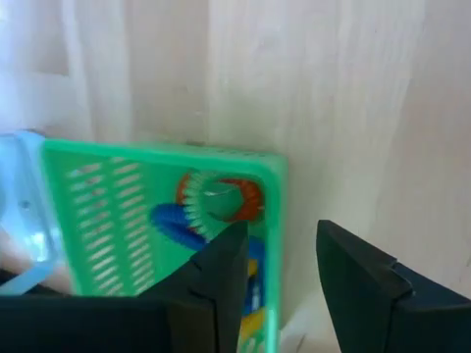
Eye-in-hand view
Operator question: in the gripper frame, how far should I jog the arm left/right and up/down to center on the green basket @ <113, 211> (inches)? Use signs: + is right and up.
[-4, -1]
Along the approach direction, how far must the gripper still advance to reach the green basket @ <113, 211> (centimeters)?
7
